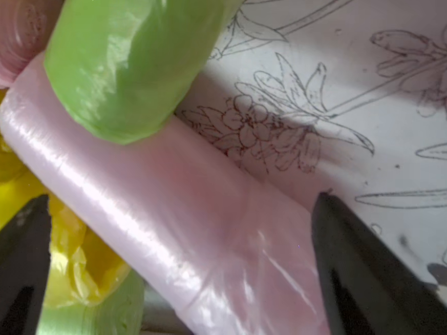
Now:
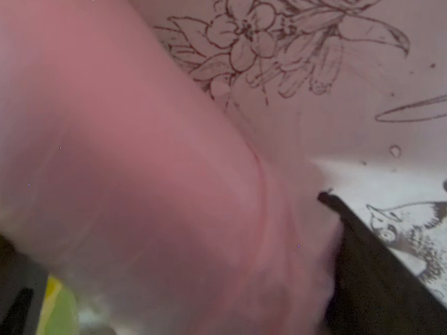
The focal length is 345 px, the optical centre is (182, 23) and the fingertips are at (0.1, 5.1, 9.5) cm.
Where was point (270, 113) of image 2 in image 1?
[271, 179]
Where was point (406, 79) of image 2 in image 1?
[376, 173]
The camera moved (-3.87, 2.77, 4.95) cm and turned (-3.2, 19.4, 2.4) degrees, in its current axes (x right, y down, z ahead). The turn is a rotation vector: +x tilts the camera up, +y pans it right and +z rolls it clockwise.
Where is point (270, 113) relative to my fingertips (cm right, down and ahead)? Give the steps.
In image 1: (271, 179)
Lens distortion: small
Without the rotation = (271, 179) rotated by (3.2, -19.4, -2.4) degrees = (157, 151)
Disparity in x = 157 − 270 = -113 px
Pixels from centre = 157 − 182 = -25 px
Depth = (focal length × move right − pixels from centre × move ahead) ÷ disparity = (345 × (-3.87) − (-25) × 4.95) ÷ (-113) = (-1335.15 − (-123.75)) ÷ (-113) = -1211.4 ÷ (-113) = 10.7 cm
Right of the camera ≈ 2.8 cm
Down from the camera ≈ 2.6 cm
From the fingertips = (right, down, depth) − fingertips = (2.8, 2.6, 10.7) − (0.1, 5.1, 9.5) = (2.7, -2.5, 1.2) cm
Between the fingers? no
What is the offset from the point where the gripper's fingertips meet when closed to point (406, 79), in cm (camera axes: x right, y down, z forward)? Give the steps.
In image 1: (376, 173)
Lens distortion: small
Without the rotation = (376, 173) rotated by (3.2, -19.4, -2.4) degrees = (245, 130)
Disparity in x = 245 − 406 = -161 px
Pixels from centre = 245 − 182 = 63 px
Depth = (focal length × move right − pixels from centre × move ahead) ÷ disparity = (345 × (-3.87) − 63 × 4.95) ÷ (-161) = (-1335.15 − 311.85) ÷ (-161) = -1647 ÷ (-161) = 10.2 cm
Right of the camera = (x − centre x) × depth ÷ focal length = (406 − 182) × 10.2 ÷ 345 = 6.6 cm
Down from the camera = (y − centre y) × depth ÷ focal length = (79 − 23) × 10.2 ÷ 345 = 1.7 cm
From the fingertips = (right, down, depth) − fingertips = (6.6, 1.7, 10.2) − (0.1, 5.1, 9.5) = (6.5, -3.4, 0.7) cm
Between the fingers? no
